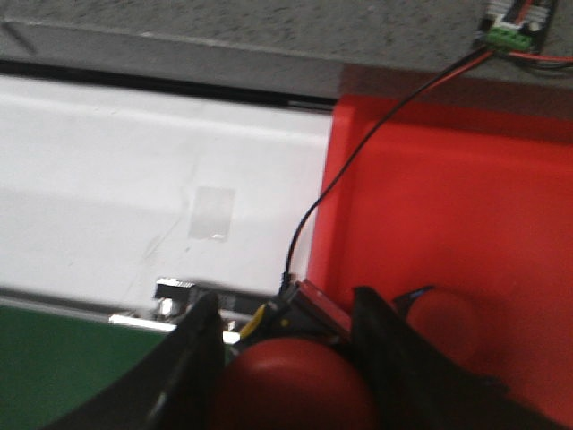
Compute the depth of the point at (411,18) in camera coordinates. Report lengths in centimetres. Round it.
roughly 25cm

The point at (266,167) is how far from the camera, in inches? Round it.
roughly 13in

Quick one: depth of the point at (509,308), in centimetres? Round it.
roughly 30cm

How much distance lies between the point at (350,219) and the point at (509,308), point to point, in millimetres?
roughly 122mm

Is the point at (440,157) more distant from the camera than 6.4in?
yes

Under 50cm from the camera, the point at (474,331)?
yes

